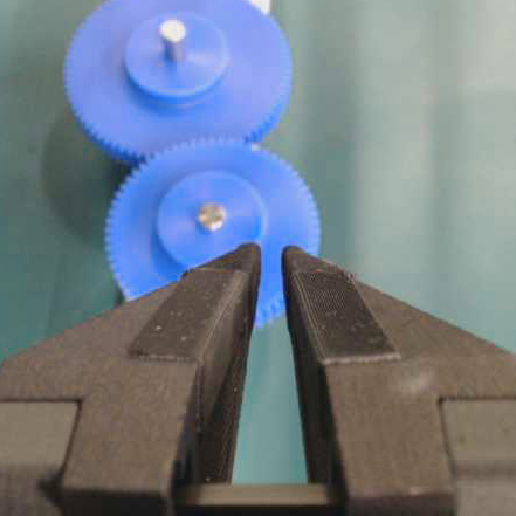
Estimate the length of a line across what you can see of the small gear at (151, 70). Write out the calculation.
Real size ≈ 12.0 cm
Edge pixels: (65, 86), (287, 47)
Apparent size = √((287 - 65)² + (86 - 47)²) = 225 px
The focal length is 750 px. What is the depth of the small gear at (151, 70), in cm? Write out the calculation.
Depth = focal length × real size / apparent size = 750 × 12.0 / 225 = 40.0 cm
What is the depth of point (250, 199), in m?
0.34
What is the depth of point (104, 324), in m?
0.11
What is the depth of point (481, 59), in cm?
47.5
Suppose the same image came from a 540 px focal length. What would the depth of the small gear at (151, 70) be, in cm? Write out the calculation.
Depth = focal length × real size / apparent size = 540 × 12.0 / 225 = 28.8 cm
